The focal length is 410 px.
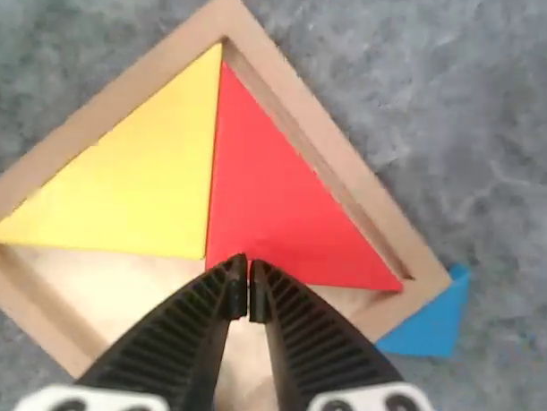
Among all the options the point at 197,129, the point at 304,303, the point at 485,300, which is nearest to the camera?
the point at 304,303

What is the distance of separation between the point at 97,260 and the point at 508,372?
163 millimetres

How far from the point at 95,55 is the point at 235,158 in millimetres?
55

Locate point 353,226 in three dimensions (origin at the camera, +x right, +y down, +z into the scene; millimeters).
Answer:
(26, 7, 136)

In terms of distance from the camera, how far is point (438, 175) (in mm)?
145

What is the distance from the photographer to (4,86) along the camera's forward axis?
0.128 m

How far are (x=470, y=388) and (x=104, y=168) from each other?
0.159m

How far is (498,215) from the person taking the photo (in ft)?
0.491

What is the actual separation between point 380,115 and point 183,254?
81 millimetres

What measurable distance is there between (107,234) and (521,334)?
157 millimetres

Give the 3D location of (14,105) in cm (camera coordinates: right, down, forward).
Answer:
(-8.3, -3.2, 12.9)

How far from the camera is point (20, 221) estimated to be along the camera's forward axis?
0.413 feet

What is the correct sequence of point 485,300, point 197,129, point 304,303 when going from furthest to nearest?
point 485,300 > point 197,129 > point 304,303

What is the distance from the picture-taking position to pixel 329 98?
13.6cm

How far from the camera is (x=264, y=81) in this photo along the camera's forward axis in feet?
0.410

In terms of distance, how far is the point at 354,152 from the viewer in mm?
131

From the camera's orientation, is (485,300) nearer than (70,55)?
No

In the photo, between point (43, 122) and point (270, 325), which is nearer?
point (270, 325)

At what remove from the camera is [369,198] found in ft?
0.442

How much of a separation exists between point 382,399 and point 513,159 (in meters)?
0.110

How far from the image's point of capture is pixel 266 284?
111 millimetres

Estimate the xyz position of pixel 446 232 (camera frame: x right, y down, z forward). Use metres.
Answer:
(0.063, 0.010, 0.149)

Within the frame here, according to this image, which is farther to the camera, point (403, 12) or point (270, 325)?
point (403, 12)
